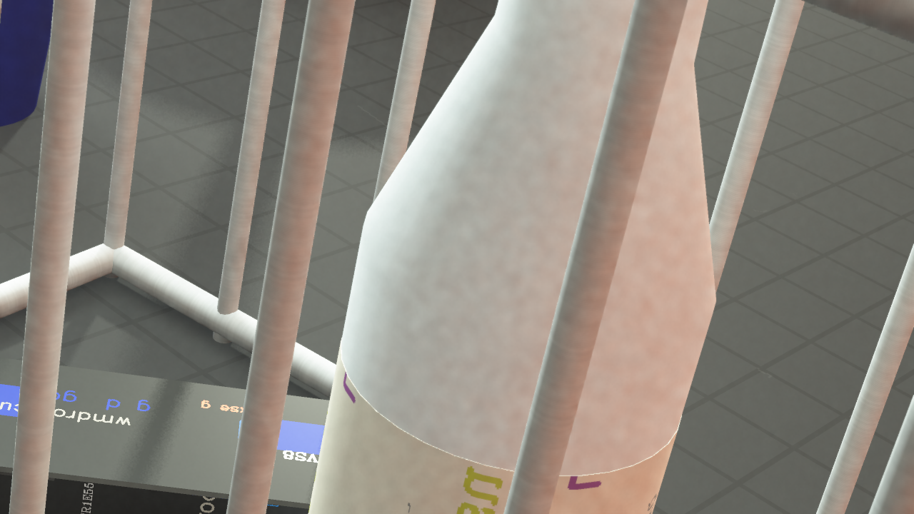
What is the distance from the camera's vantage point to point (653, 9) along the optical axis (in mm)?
197

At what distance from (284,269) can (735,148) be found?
0.559 ft

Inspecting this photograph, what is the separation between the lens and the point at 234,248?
0.488 meters

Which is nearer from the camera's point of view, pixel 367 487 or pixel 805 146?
pixel 367 487

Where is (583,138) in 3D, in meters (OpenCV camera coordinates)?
(0.019, -0.018, 0.255)

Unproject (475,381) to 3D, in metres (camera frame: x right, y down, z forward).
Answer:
(0.003, 0.019, 0.265)

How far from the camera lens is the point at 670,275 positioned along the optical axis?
266 millimetres

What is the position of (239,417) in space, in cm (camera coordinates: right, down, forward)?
(-5.1, 3.8, 40.4)

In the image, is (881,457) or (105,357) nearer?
(105,357)

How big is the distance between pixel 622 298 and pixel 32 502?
0.110 m

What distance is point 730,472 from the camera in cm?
49.5

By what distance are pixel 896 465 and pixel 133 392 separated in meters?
0.243

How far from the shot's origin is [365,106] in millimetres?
674

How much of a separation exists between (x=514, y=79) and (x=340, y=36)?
0.039 metres

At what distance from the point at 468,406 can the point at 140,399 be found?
15.6 cm

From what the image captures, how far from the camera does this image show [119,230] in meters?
0.515

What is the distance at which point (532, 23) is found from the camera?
255 millimetres

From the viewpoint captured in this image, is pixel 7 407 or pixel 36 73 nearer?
pixel 7 407

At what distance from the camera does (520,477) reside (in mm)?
230

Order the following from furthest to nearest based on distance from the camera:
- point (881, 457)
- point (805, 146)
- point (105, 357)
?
point (805, 146)
point (881, 457)
point (105, 357)

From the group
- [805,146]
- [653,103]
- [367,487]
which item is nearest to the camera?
[653,103]

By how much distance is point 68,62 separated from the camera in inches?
10.12

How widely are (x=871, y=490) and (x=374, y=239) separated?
27.1 centimetres
